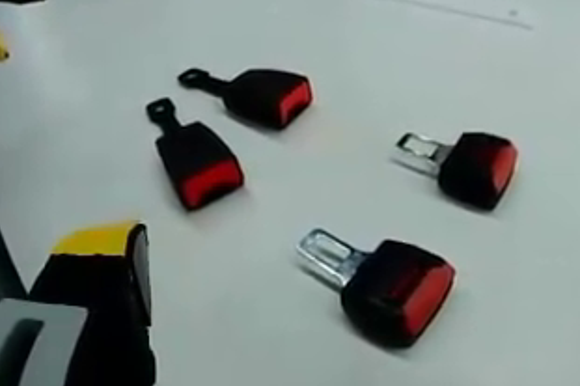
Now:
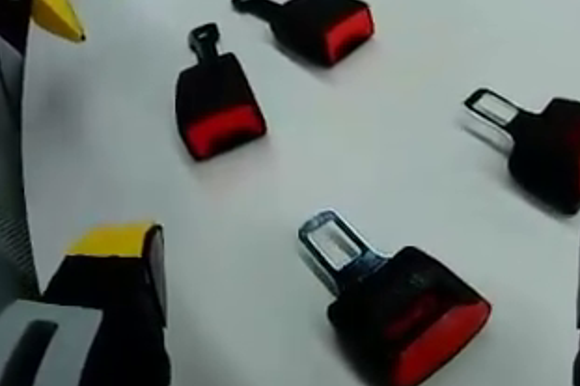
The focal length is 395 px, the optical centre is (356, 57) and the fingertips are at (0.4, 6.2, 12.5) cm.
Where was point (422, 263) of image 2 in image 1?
[401, 249]
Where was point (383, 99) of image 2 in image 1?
[331, 150]
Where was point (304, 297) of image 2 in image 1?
[307, 295]
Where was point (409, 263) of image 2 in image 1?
[391, 251]
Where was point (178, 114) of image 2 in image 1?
[168, 174]
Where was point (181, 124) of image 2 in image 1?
[175, 181]
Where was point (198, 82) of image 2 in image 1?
[174, 148]
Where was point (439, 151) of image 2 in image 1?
[381, 181]
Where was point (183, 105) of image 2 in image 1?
[171, 165]
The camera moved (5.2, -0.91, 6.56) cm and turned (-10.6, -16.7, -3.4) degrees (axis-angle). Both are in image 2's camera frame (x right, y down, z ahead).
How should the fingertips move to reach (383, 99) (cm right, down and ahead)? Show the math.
Same point in image 1: (331, 150)
Lens distortion: small
With the camera's turn undone = (331, 150) rotated by (10.6, 16.7, 3.4) degrees = (444, 78)
Parallax in x = 444 - 383 = 61 px
Pixels from centre = 444 - 356 = 88 px
Depth = (focal length × move right - pixels from centre × move ahead) / parallax = (395 × 5.2 - 88 × 6.56) / 61 = (2054 - 577.28) / 61 = 1476.72 / 61 = 24.2 cm
Right of the camera = (x - centre x) × depth / focal length = (383 - 356) × 24.2 / 395 = 1.7 cm
Down from the camera = (y - centre y) × depth / focal length = (99 - 57) × 24.2 / 395 = 2.6 cm
Offset = (right, down, depth) - fingertips = (1.7, 2.6, 24.2) - (0.4, 6.2, 12.5) = (1.3, -3.6, 11.7) cm
Between the fingers? no
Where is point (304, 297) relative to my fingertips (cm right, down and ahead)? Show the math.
Same point in image 1: (307, 295)
Lens distortion: noticeable, but triangulation still works here
With the camera's turn undone = (307, 295) rotated by (10.6, 16.7, 3.4) degrees = (412, 205)
Parallax in x = 412 - 304 = 108 px
Pixels from centre = 412 - 356 = 56 px
Depth = (focal length × move right - pixels from centre × move ahead) / parallax = (395 × 5.2 - 56 × 6.56) / 108 = (2054 - 367.36) / 108 = 1686.64 / 108 = 15.6 cm
Right of the camera ≈ -2.4 cm
Down from the camera ≈ 11.0 cm
Offset = (right, down, depth) - fingertips = (-2.4, 11.0, 15.6) - (0.4, 6.2, 12.5) = (-2.8, 4.8, 3.1) cm
Between the fingers? no
